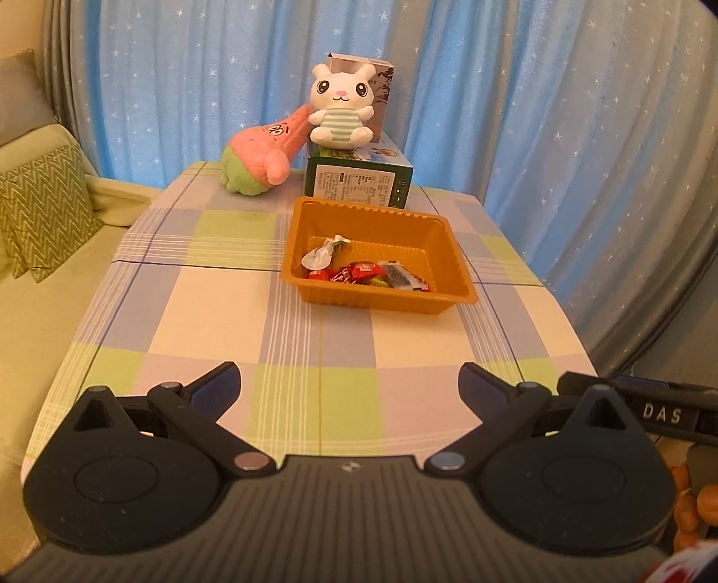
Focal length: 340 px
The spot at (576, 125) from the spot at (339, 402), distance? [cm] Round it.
about 94 cm
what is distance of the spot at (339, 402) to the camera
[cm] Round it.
about 37 cm
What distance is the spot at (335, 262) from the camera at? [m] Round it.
about 0.55 m
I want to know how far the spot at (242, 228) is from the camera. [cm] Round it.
about 59 cm
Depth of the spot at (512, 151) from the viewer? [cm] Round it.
about 84 cm
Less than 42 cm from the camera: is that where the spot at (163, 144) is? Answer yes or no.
no
